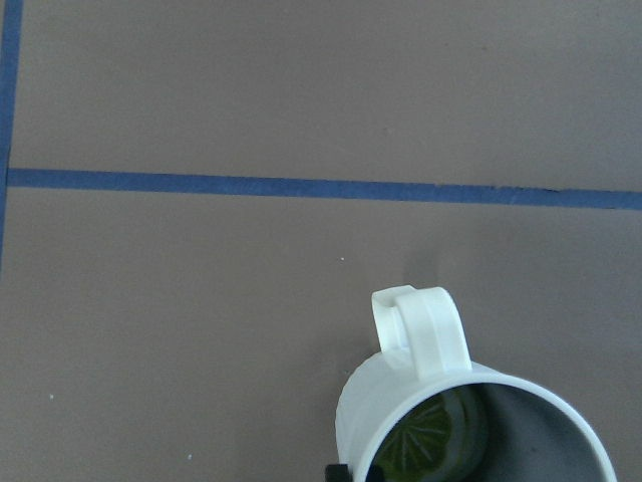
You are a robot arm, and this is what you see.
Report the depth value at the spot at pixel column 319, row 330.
251 mm
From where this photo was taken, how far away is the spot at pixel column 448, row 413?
223 mm
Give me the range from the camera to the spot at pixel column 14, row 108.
253 mm
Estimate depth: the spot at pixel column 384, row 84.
260 mm
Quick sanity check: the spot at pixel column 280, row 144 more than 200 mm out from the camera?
yes
